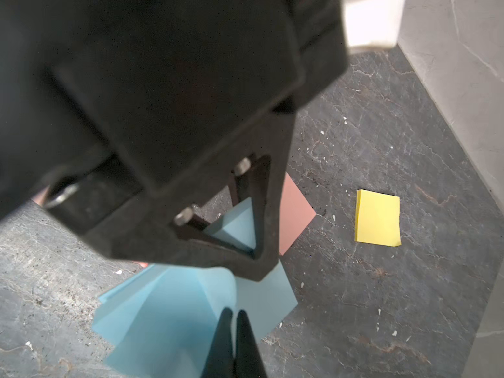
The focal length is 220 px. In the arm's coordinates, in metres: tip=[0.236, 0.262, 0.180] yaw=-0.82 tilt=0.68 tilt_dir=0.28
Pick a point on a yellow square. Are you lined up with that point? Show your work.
Yellow square: at (376, 206)
Where the gripper would land if lowered straight down: (188, 260)
Offset right in the picture ~ 0.294 m
Offset up in the picture ~ 0.069 m
Picture right, in the arm's axes = (cos(yaw), sin(yaw)) = (cos(-0.82), sin(-0.82)) = (0.682, -0.731)
Picture up, in the arm's axes = (-sin(yaw), cos(yaw)) = (0.731, 0.682)
Move = offset right * picture right + offset up * picture up = 0.294 * (0.682, -0.731) + 0.069 * (0.731, 0.682) = (0.251, -0.168) m
Goal = tip + move = (0.236, 0.262) + (0.251, -0.168) = (0.487, 0.094) m
Distance to move = sqrt(0.251**2 + (-0.168)**2) = 0.302 m
Lined up (within 0.02 m)? 0.302 >= 0.02, so no
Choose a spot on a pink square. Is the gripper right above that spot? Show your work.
Pink square: at (298, 214)
Where the gripper would land if lowered straight down: (188, 260)
Offset right in the picture ~ 0.144 m
Offset up in the picture ~ 0.053 m
Picture right, in the arm's axes = (cos(yaw), sin(yaw)) = (cos(-0.82), sin(-0.82)) = (0.682, -0.731)
Picture up, in the arm's axes = (-sin(yaw), cos(yaw)) = (0.731, 0.682)
Move = offset right * picture right + offset up * picture up = 0.144 * (0.682, -0.731) + 0.053 * (0.731, 0.682) = (0.137, -0.069) m
Goal = tip + move = (0.236, 0.262) + (0.137, -0.069) = (0.373, 0.193) m
Distance to move = sqrt(0.137**2 + (-0.069)**2) = 0.153 m
Lined up (within 0.02 m)? 0.153 >= 0.02, so no
